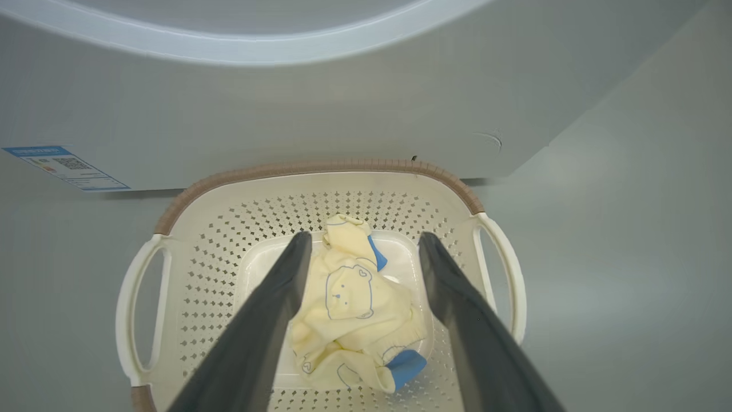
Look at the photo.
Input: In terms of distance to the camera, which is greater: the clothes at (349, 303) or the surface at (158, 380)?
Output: the clothes at (349, 303)
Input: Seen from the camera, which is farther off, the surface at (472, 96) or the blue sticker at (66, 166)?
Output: the blue sticker at (66, 166)
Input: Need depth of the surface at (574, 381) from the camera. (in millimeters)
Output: 339 millimetres
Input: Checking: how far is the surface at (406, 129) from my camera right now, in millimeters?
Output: 276 millimetres
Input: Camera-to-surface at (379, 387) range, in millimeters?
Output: 258 millimetres
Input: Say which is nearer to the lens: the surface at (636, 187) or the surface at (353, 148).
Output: the surface at (353, 148)
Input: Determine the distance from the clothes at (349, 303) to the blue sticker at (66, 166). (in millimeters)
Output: 348 millimetres
